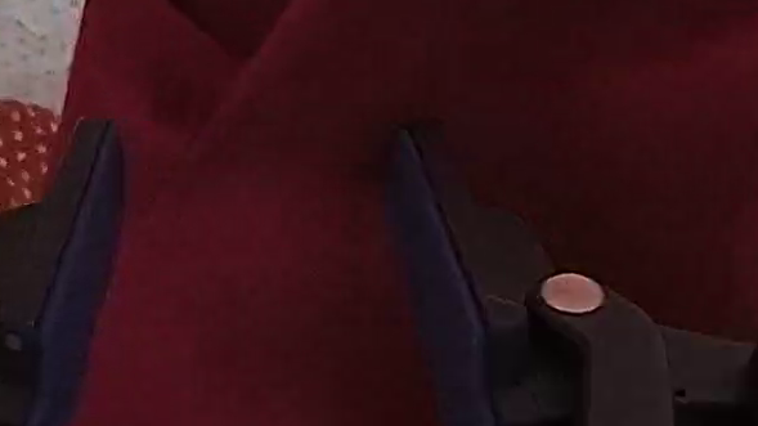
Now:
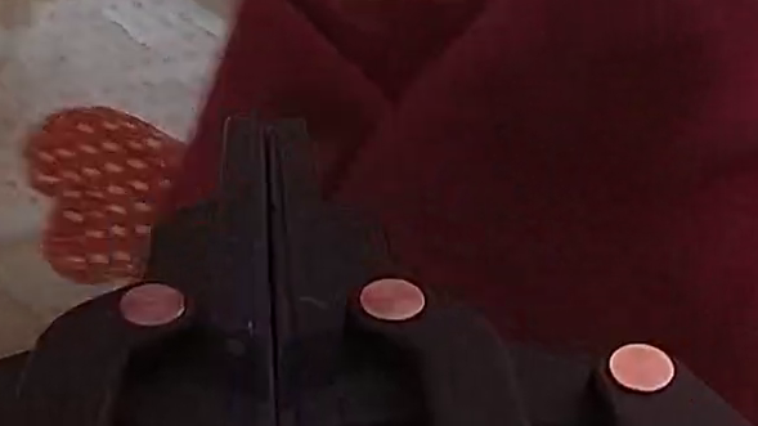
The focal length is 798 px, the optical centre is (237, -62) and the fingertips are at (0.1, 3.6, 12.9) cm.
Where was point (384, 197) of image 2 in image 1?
[247, 155]
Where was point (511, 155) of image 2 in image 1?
[374, 96]
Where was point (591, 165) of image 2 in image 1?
[462, 97]
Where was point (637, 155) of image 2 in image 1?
[514, 79]
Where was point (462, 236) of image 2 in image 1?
[330, 187]
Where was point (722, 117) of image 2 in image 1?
[612, 24]
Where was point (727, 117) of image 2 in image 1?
[618, 23]
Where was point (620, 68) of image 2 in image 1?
out of view
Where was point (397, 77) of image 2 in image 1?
[247, 29]
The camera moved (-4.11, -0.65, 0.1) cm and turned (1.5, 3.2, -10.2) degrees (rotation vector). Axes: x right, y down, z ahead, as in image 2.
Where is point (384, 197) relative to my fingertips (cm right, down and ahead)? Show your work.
Match in image 1: (247, 155)
Lens distortion: small
With the camera's turn undone = (247, 155) rotated by (-1.5, -3.2, 10.2) degrees = (162, 172)
Shift in x = 162 - 384 = -222 px
Pixels from centre = 162 - 237 = -75 px
Depth = (focal length * move right - pixels from centre * move ahead) / shift = (798 * (-4.11) - (-75) * 0.1) / (-222) = (-3279.78 - (-7.5)) / (-222) = -3272.28 / (-222) = 14.7 cm
Right of the camera ≈ 2.8 cm
Down from the camera ≈ 5.0 cm
From the fingertips = (right, down, depth) - fingertips = (2.8, 5.0, 14.7) - (0.1, 3.6, 12.9) = (2.7, 1.4, 1.8) cm
Between the fingers? maybe
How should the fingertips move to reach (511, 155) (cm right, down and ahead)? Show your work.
Match in image 1: (374, 96)
Lens distortion: too large to triangulate
Estimated depth ≈ 14.1 cm
Right of the camera ≈ 5.2 cm
Down from the camera ≈ 4.1 cm
From the fingertips = (right, down, depth) - fingertips = (5.2, 4.1, 14.1) - (0.1, 3.6, 12.9) = (5.1, 0.5, 1.2) cm
Between the fingers? no
